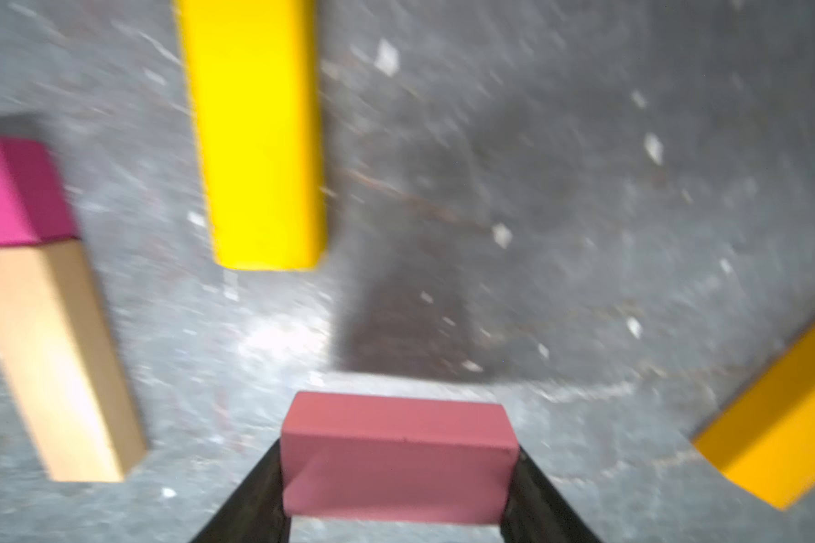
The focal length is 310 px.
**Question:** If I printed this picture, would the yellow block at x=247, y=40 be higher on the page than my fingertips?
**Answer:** Yes

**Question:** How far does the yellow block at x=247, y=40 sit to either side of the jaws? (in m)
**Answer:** Left: 0.040 m

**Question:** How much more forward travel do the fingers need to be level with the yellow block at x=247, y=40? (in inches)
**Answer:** 1.2 in

